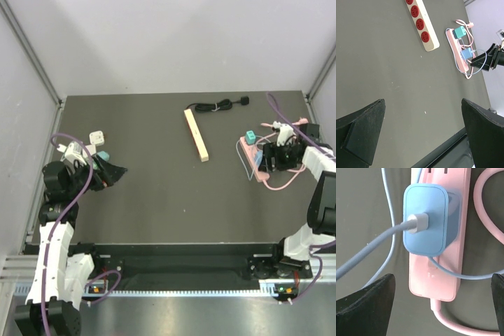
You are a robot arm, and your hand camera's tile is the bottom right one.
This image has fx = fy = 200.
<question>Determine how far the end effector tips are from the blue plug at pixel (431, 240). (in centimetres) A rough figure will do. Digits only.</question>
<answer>4</answer>
